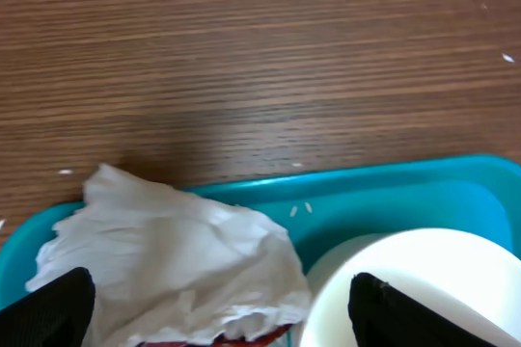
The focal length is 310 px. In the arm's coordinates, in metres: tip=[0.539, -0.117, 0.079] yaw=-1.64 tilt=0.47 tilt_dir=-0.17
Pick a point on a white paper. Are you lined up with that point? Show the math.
White paper: at (188, 256)
Going straight down, the gripper lands at: (215, 250)
Gap right in the image ≈ -0.012 m
Gap up in the image ≈ -0.002 m
Image right, in the arm's axes = (cos(yaw), sin(yaw)) = (cos(-1.64), sin(-1.64)) = (-0.069, -0.998)
Image up, in the arm's axes = (-sin(yaw), cos(yaw)) = (0.998, -0.069)
Move = gap right * image right + gap up * image up = -0.012 * (-0.069, -0.998) + (-0.002) * (0.998, -0.069) = (-0.001, 0.012) m
New position = tip + move = (0.539, -0.117) + (-0.001, 0.012) = (0.538, -0.105) m
Length of the move = sqrt((-0.001)^2 + 0.012^2) = 0.012 m
Lined up (within 0.02 m)? 0.012 < 0.02, so yes
